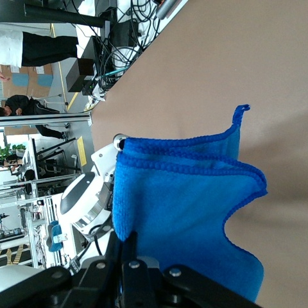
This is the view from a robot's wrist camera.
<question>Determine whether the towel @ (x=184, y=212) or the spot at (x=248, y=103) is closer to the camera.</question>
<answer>towel @ (x=184, y=212)</answer>
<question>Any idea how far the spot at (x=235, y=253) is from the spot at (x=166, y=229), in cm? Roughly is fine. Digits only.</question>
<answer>5</answer>
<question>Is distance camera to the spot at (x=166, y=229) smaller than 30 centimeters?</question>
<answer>yes</answer>
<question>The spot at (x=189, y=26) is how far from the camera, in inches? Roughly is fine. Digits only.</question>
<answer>26</answer>
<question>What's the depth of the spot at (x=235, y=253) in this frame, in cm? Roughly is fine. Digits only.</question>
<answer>17</answer>
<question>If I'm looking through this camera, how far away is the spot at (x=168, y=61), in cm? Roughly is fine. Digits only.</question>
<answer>74</answer>
